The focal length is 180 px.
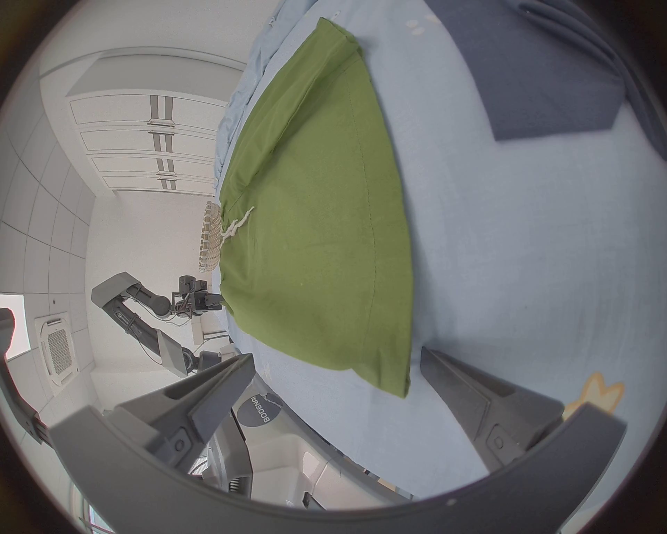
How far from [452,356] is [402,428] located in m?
0.063

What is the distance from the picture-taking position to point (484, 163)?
0.176ft

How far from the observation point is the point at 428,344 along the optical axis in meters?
0.075

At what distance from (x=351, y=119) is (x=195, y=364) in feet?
2.006

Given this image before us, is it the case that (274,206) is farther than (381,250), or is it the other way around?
(274,206)

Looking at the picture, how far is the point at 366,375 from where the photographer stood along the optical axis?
9.1 cm

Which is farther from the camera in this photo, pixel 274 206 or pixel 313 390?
pixel 274 206

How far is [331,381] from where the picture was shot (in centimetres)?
13.1

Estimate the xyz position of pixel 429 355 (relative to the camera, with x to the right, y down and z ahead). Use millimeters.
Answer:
(45, 40, 71)

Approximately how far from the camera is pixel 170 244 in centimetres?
206.7

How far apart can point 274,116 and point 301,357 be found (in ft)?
0.787

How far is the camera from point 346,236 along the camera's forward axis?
115 mm

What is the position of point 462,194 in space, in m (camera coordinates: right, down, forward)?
(0.056, -0.031, 0.063)

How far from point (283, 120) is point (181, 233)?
3011 millimetres

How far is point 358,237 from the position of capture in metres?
0.107

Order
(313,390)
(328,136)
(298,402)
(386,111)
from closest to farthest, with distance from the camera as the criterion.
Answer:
(386,111) → (328,136) → (313,390) → (298,402)

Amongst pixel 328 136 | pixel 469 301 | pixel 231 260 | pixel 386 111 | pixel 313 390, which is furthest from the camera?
pixel 231 260

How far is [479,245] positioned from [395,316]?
50 mm

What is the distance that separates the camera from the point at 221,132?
0.722 meters

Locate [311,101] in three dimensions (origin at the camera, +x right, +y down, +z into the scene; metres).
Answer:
(-0.020, -0.158, 0.133)

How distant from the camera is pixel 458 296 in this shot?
66 mm

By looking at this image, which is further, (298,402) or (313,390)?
(298,402)

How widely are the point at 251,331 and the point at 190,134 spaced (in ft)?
6.039
